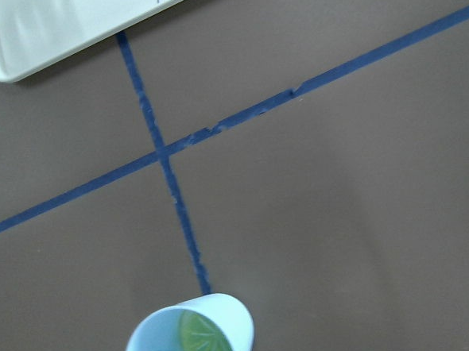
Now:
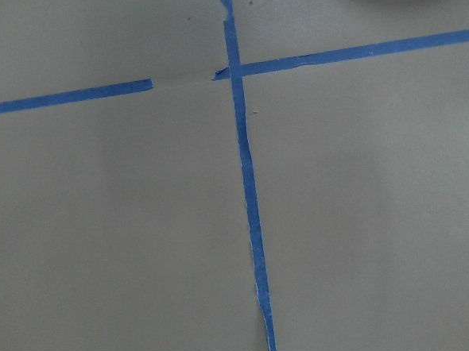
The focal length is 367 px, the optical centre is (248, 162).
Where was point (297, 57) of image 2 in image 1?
out of view
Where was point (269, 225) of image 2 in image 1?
out of view
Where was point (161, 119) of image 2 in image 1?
out of view
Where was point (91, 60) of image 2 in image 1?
out of view
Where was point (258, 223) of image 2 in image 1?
out of view
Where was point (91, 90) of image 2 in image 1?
[452, 16]
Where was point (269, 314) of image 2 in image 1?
out of view
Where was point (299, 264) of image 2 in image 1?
out of view
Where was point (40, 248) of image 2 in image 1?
[453, 195]
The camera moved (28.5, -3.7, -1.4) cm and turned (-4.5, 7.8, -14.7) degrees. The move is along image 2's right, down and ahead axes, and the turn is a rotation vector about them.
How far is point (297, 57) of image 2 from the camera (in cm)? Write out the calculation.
Match in image 1: out of view, so can't triangulate
Depth ≈ 30.8 cm
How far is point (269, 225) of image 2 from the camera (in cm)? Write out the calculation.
Match in image 1: out of view, so can't triangulate
Depth ≈ 30.2 cm
